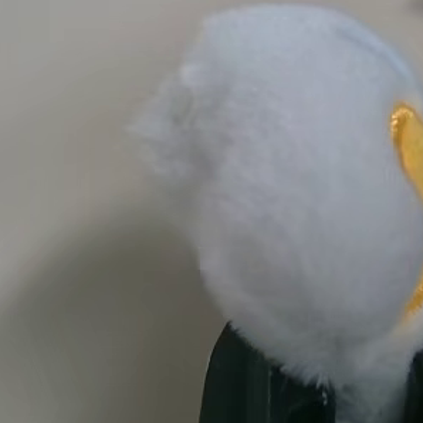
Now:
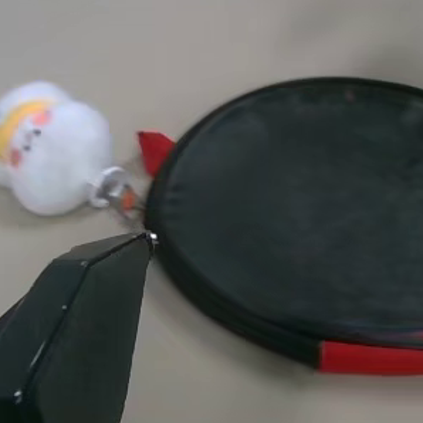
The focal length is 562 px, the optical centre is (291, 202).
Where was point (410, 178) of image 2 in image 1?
out of view
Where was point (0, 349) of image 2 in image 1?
on the gripper
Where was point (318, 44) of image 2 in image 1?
out of view
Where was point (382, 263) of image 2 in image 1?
out of view
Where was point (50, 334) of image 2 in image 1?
on the gripper
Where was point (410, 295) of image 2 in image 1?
out of view
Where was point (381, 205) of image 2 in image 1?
out of view
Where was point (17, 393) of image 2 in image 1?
on the gripper
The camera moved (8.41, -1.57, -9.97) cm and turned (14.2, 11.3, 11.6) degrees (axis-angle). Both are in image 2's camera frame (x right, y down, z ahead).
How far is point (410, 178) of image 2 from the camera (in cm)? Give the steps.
In image 1: out of view, so can't triangulate
Depth ≈ 28.5 cm
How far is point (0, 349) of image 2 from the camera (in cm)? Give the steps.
In image 1: it moves with the camera, so can't triangulate
Depth ≈ 6.3 cm
